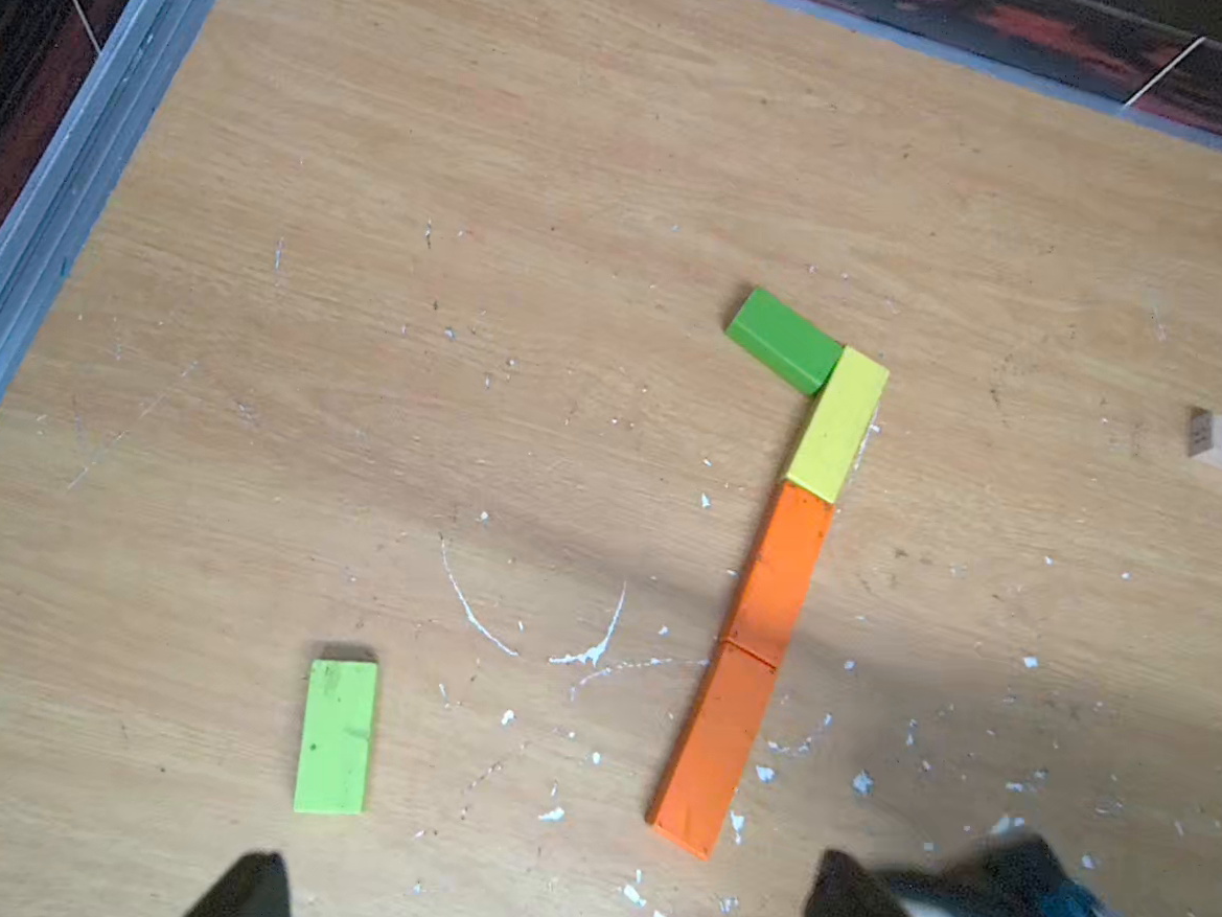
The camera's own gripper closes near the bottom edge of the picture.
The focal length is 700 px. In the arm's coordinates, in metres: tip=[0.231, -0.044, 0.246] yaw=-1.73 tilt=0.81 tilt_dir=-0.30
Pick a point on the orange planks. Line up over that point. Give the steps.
Orange planks: at (776, 582)
Going straight down, the gripper lands at: (448, 789)
Error right in the picture ≈ 0.162 m
Error up in the picture ≈ 0.092 m
Picture right, in the arm's axes = (cos(yaw), sin(yaw)) = (cos(-1.73), sin(-1.73)) = (-0.159, -0.987)
Picture up, in the arm's axes = (-sin(yaw), cos(yaw)) = (0.987, -0.159)
Move = error right × picture right + error up × picture up = 0.162 × (-0.159, -0.987) + 0.092 × (0.987, -0.159) = (0.065, -0.175) m
Goal = tip + move = (0.231, -0.044) + (0.065, -0.175) = (0.296, -0.219) m
Distance to move = √(0.065² + (-0.175)²) = 0.187 m
Lined up before moving (within 0.02 m)? 0.187 ≥ 0.02, so no
